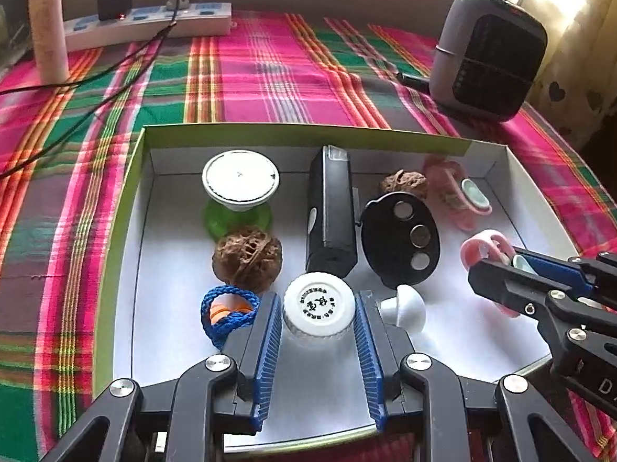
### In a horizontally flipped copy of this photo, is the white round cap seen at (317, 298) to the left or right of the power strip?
left

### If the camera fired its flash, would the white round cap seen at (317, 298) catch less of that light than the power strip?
no

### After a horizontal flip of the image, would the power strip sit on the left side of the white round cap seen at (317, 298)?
no

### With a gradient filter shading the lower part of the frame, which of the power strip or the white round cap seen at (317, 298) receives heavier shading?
the white round cap

